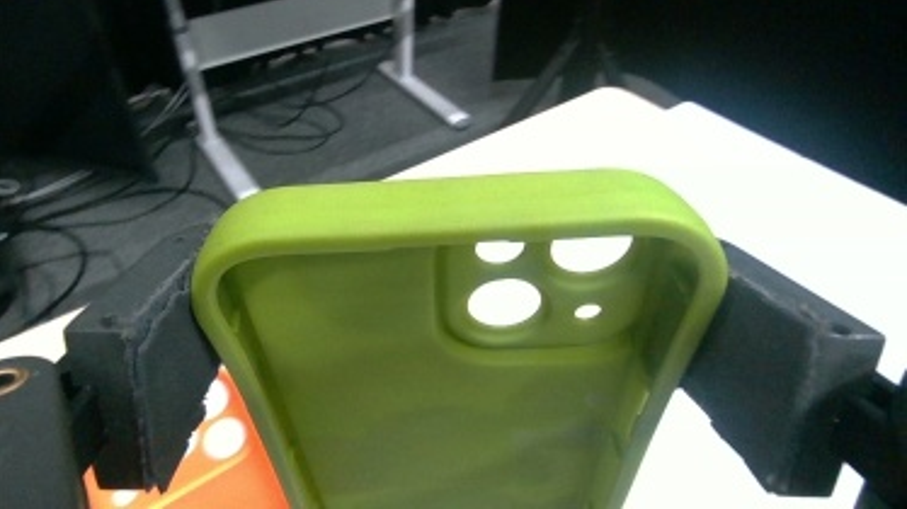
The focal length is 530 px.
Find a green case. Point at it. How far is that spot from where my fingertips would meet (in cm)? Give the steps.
Where the fingertips would meet: at (437, 253), depth ≈ 11.4 cm
Green case: at (430, 403), depth ≈ 9.6 cm
Ahead = object depth - fingertip depth = 9.6 - 11.4 = -1.8 cm
Right of the fingertips ≈ -0.3 cm
Down from the fingertips ≈ 2.6 cm
Distance = sqrt(ahead^2 + right^2 + down^2) = sqrt((-1.8)^2 + (-0.3)^2 + 2.6^2) = 3.2 cm
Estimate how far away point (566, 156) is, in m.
0.558
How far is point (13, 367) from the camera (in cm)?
6.1
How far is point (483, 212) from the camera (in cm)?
6.9
